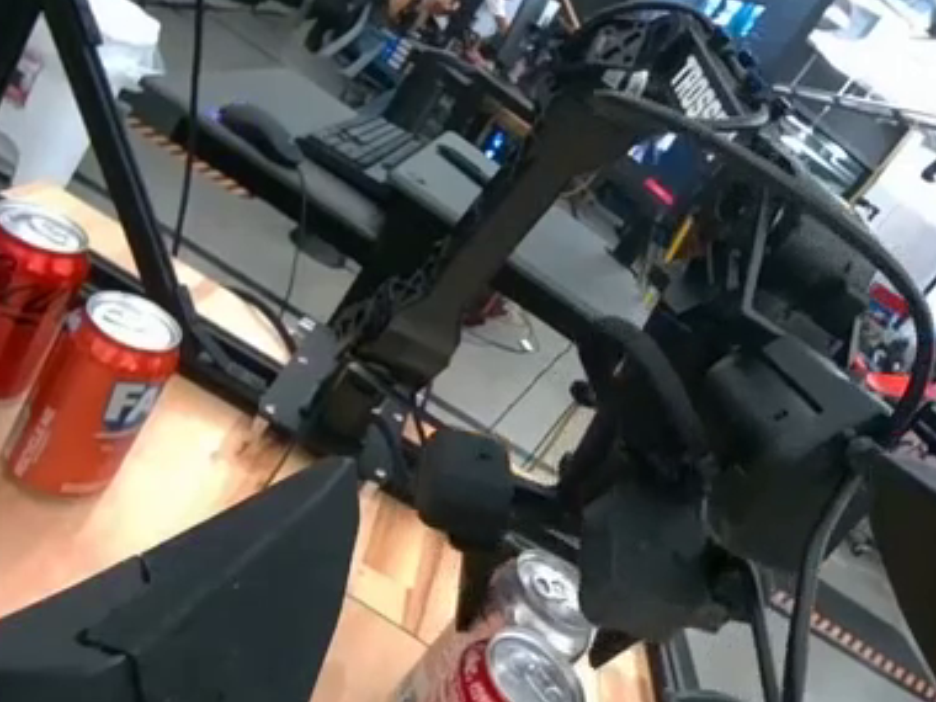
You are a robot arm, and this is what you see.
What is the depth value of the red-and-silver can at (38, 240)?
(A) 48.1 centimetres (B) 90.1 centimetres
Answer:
(A) 48.1 centimetres
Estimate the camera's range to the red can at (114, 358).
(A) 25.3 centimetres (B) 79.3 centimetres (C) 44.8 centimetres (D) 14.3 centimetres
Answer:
(C) 44.8 centimetres
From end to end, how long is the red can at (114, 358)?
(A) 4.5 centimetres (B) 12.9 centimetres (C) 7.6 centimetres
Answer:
(B) 12.9 centimetres
